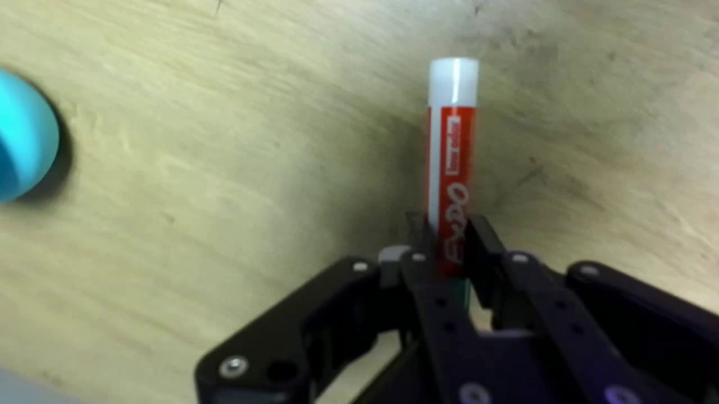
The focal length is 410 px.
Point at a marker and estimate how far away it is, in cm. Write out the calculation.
Pixel: (453, 70)
Endpoints: (427, 165), (471, 167)
Apparent size = sqrt((471 - 427)**2 + (167 - 165)**2) = 44 px
Physical size ~ 1.7 cm
Distance = focal length * physical size / apparent size = 410 * 1.7 / 44 = 15.8 cm
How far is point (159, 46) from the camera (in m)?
0.278
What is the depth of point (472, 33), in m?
0.258
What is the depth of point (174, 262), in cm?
35.0
